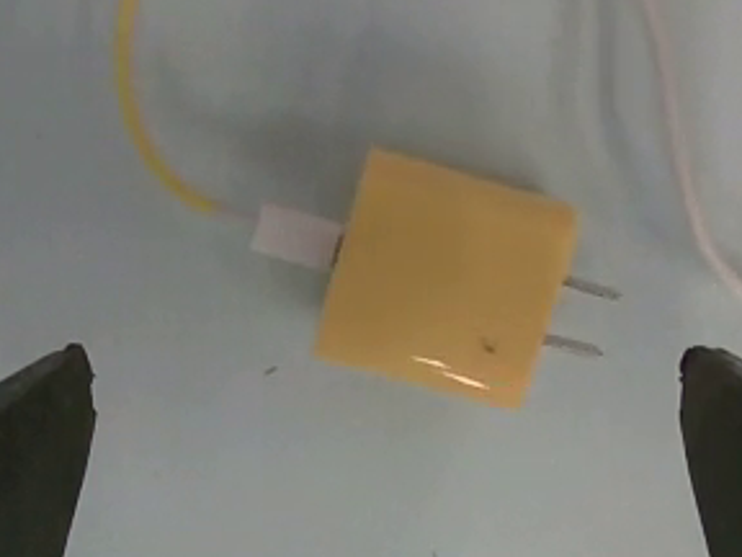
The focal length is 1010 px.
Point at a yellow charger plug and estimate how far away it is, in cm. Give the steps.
Pixel: (452, 261)
Edge pixels: (258, 229), (552, 308)
Size in the image = sqrt((552 - 258)^2 + (308 - 229)^2) = 304 px
Actual size ≈ 5.8 cm
Depth = focal length * actual size / size in the image = 1010 * 5.8 / 304 = 19.3 cm
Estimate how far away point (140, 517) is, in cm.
22.2
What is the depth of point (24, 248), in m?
0.211
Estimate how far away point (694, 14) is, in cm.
20.5
